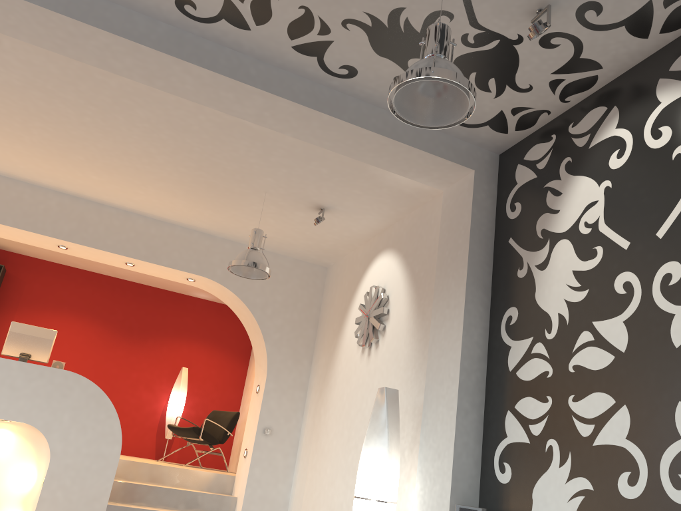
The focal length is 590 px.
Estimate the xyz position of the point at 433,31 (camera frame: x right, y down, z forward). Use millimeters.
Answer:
(414, -998, 2629)

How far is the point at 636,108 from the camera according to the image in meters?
3.16

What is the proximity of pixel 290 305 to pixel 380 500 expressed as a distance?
337cm

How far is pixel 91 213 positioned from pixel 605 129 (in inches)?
199

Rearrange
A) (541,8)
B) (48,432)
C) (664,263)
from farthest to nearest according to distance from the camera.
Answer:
(48,432), (541,8), (664,263)

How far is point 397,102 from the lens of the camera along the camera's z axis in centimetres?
262

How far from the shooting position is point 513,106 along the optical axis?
12.3 feet

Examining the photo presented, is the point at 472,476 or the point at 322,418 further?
the point at 322,418

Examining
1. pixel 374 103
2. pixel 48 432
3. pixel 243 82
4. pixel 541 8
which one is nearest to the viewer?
pixel 541 8

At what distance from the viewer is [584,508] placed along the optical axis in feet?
9.11

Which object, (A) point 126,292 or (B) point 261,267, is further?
(A) point 126,292

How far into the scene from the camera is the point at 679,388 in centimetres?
250

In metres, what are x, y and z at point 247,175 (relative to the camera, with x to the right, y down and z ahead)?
(-0.82, -0.70, 5.20)

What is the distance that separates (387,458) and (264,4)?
2860mm

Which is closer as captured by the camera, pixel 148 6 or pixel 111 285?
pixel 148 6

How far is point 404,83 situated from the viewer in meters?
2.47

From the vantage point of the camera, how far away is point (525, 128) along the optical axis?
3.95 m

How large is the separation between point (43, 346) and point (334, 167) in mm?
3832

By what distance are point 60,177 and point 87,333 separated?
358cm

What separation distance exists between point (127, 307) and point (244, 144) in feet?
17.3

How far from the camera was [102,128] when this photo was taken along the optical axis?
15.7ft

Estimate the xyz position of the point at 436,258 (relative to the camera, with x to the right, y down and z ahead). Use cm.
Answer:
(77, 2, 474)

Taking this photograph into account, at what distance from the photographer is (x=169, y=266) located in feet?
21.1
